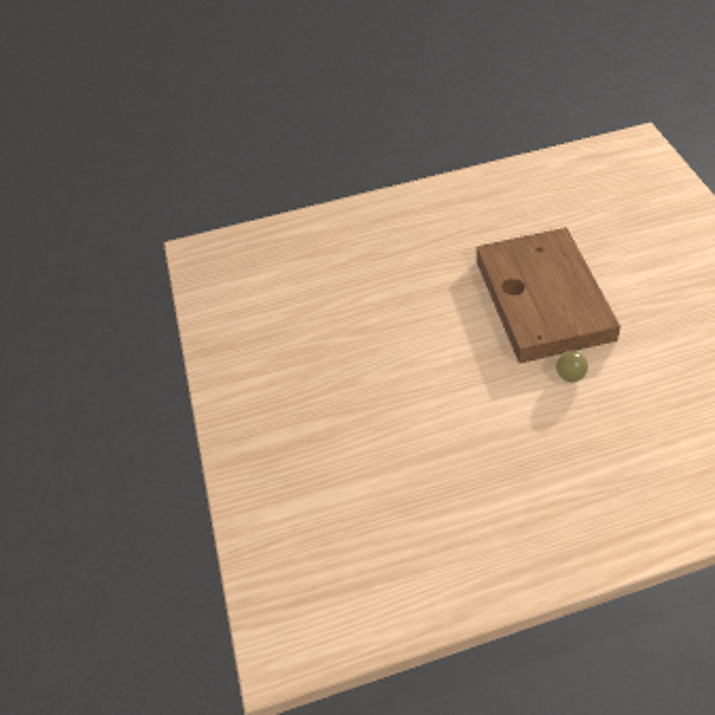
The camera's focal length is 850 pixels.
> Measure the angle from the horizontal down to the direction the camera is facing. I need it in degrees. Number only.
51
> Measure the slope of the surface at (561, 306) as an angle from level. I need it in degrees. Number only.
0
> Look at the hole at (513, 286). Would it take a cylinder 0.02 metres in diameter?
Yes
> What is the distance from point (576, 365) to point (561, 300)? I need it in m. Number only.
0.11
